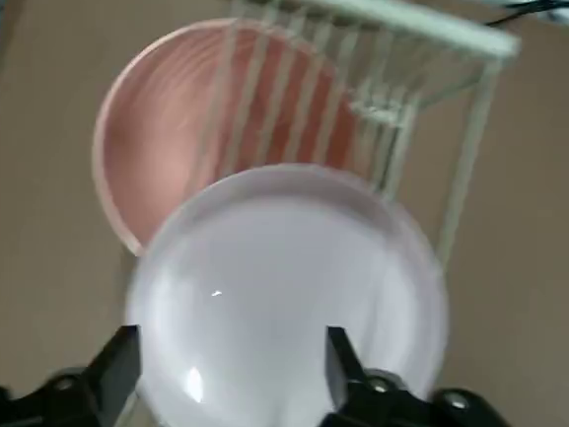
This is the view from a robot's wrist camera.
### Which way is the salmon-pink dish @ <185, 121> from the hand, and how far along each of the hand's axes? In millimeters, please. Reply in plain English.
60 mm to the left, 111 mm up and 215 mm forward in the gripper frame.

### How far must you still advance to be level with the plate @ <284, 298>? In millimeters, please. Reply in plain English.
82 mm more.

### Which way is the plate @ <284, 298> from the gripper, left or right? Reply in plain English.
For the plate @ <284, 298>, it's right.

